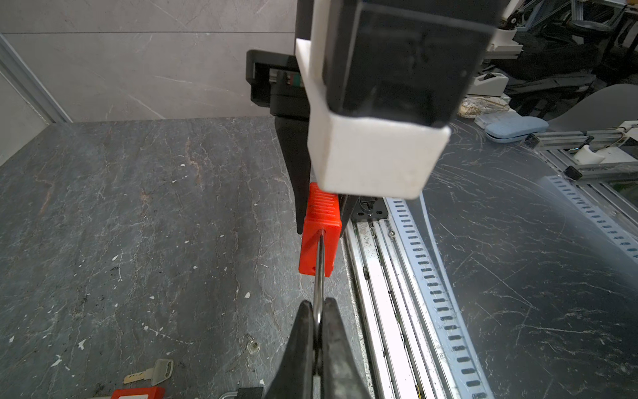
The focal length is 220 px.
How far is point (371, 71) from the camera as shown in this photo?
0.139ft

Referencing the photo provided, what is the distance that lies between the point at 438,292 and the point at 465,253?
8.8cm

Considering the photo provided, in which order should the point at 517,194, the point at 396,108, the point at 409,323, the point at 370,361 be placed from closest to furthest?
the point at 396,108 < the point at 370,361 < the point at 409,323 < the point at 517,194

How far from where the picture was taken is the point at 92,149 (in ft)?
1.717

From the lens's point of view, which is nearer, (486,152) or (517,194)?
(517,194)

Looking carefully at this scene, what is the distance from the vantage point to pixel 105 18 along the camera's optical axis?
50.1 centimetres

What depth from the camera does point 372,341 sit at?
11.45 inches

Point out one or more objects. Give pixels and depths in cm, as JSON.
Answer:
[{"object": "padlock", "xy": [319, 238], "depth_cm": 11.6}]

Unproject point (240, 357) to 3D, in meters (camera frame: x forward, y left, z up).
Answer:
(0.276, 0.096, -0.194)

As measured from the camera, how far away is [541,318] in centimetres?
31.0

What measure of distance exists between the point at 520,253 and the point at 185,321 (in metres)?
0.525

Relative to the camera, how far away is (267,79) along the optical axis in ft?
0.410

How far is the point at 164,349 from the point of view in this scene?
0.279 m

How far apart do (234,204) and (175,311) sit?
181mm

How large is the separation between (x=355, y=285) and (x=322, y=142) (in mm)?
331

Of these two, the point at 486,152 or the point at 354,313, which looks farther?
the point at 486,152

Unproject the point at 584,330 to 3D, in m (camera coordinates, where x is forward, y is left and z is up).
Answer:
(0.301, -0.358, -0.179)

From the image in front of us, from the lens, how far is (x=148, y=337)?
286 mm
